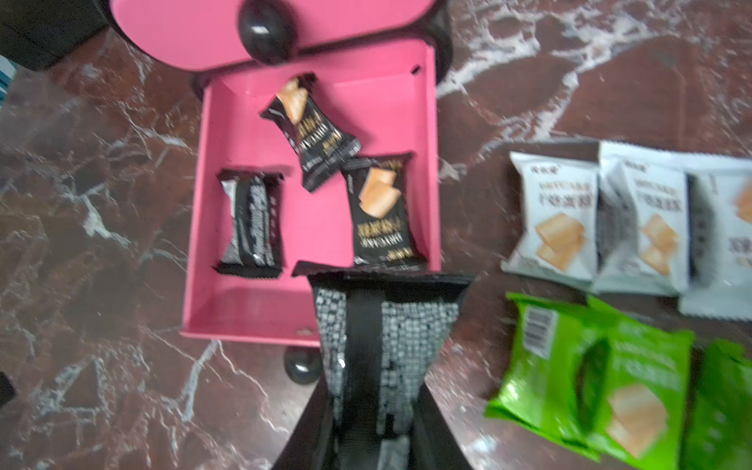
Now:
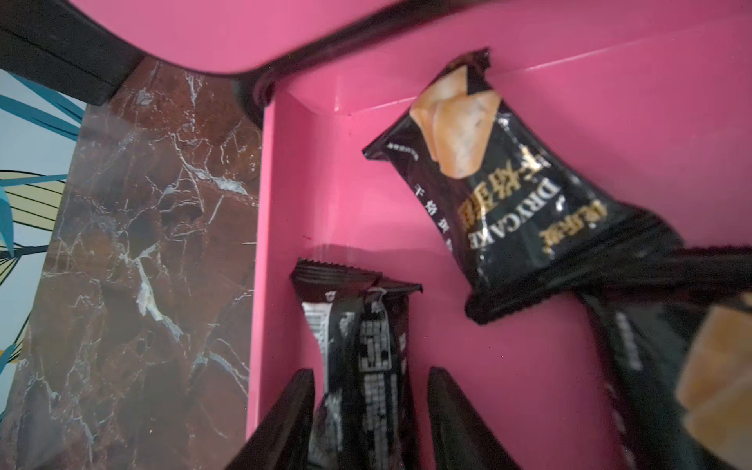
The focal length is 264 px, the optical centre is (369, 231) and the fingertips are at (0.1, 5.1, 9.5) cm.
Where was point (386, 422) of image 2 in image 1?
[263, 233]
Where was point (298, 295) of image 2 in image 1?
[220, 181]
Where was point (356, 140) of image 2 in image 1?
[256, 109]
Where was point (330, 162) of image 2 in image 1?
[243, 122]
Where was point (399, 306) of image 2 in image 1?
[273, 186]
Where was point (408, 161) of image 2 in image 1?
[281, 120]
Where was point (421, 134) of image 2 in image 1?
[283, 106]
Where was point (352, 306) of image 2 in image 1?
[246, 177]
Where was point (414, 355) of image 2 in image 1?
[281, 210]
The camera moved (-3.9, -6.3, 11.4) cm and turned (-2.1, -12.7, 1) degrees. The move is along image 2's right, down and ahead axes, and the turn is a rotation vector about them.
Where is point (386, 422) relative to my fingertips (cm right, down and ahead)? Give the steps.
Same point in image 1: (263, 233)
Lens distortion: small
Corrected for the turn = (263, 233) rotated by (2.1, 12.7, -1) degrees = (326, 225)
Shift in y = 225 - 422 = -197 px
Pixels from centre = 225 - 231 = -6 px
Depth = (focal length × move down - pixels from centre × move ahead) / shift = (264 × (-6.3) - (-6) × 11.4) / (-197) = (-1663.2 - (-68.4)) / (-197) = -1594.8 / (-197) = 8.1 cm
Right of the camera ≈ 0.5 cm
Down from the camera ≈ 5.4 cm
From the fingertips = (right, down, depth) - fingertips = (0.5, 5.4, 8.1) - (0.1, 5.1, 9.5) = (0.4, 0.3, -1.4) cm
Between the fingers? yes
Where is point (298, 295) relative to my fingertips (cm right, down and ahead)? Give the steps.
Same point in image 1: (220, 181)
Lens distortion: small, but non-square pixels can throw off triangulation
Depth ≈ 9.6 cm
Right of the camera = (x - centre x) × depth / focal length = (298 - 369) × 9.6 / 264 = -2.6 cm
Down from the camera = (y - centre y) × depth / focal length = (295 - 231) × 9.6 / 264 = 2.3 cm
From the fingertips = (right, down, depth) - fingertips = (-2.6, 2.3, 9.6) - (0.1, 5.1, 9.5) = (-2.7, -2.8, 0.1) cm
Between the fingers? no
